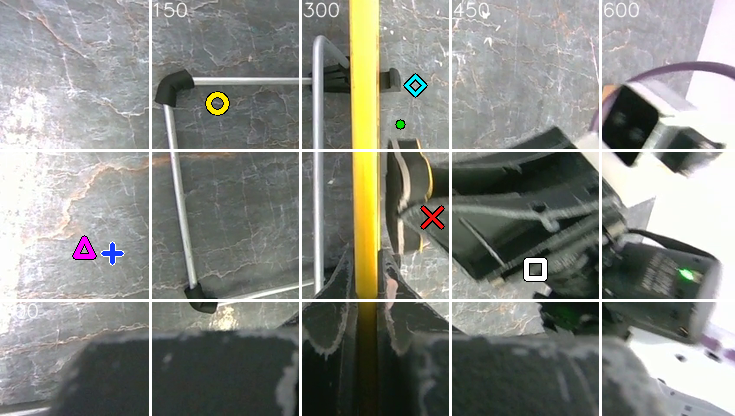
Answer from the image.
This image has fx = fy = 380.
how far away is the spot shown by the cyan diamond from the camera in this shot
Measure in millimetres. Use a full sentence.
The spot shown by the cyan diamond lies at roughly 330 mm from the camera.

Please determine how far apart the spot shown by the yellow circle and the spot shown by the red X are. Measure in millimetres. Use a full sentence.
The distance from the spot shown by the yellow circle to the spot shown by the red X is 154 mm.

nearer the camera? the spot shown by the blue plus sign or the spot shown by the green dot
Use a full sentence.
Between the spot shown by the blue plus sign and the spot shown by the green dot, the one more in the foreground is the spot shown by the blue plus sign.

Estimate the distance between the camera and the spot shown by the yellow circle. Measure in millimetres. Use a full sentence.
The range from the camera to the spot shown by the yellow circle is 240 mm.

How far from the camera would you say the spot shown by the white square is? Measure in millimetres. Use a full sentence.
From the lens, the spot shown by the white square is about 245 mm away.

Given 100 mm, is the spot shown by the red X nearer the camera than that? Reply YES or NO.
NO

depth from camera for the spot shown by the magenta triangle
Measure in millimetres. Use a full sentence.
The z-distance from the camera to the spot shown by the magenta triangle is 215 mm.

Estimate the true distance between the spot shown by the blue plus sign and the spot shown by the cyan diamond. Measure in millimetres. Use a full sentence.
The spot shown by the blue plus sign and the spot shown by the cyan diamond sit about 260 mm from each other.

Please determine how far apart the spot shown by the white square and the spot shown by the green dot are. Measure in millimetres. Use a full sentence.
The spot shown by the white square and the spot shown by the green dot sit about 164 mm from each other.

